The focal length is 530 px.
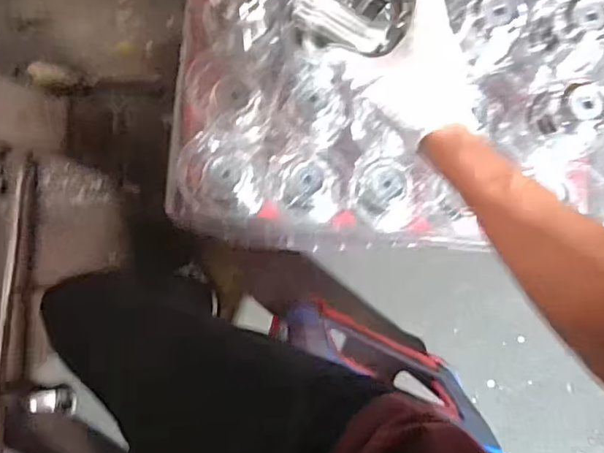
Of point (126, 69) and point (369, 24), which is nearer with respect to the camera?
point (369, 24)

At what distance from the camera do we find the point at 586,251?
345 millimetres

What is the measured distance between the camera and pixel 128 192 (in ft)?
3.524

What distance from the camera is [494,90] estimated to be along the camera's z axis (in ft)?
2.410

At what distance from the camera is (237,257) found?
3.502ft

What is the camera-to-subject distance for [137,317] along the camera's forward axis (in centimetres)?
68.3

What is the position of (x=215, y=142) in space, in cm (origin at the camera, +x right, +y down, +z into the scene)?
(-11.3, -11.0, 69.4)

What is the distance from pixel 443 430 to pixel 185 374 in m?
0.411

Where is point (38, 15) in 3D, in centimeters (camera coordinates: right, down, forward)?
(-57.1, -45.6, 115.8)

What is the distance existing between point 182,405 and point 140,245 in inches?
18.29

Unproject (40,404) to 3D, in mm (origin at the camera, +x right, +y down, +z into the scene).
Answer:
(-499, 339, 1018)

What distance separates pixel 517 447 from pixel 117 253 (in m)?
0.888

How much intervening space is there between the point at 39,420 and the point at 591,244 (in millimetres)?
1018

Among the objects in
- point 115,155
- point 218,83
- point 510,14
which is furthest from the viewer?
point 115,155

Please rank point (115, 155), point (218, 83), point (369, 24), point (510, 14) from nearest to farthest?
point (369, 24) → point (510, 14) → point (218, 83) → point (115, 155)

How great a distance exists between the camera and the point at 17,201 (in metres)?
0.858

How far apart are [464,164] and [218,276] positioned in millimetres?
737

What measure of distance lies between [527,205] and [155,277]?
2.789 feet

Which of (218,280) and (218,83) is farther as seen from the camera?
(218,280)

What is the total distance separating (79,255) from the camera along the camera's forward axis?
1.095 meters

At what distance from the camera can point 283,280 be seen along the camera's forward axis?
108.8cm

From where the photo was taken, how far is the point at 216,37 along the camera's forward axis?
27.87 inches

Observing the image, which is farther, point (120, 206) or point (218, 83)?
point (120, 206)
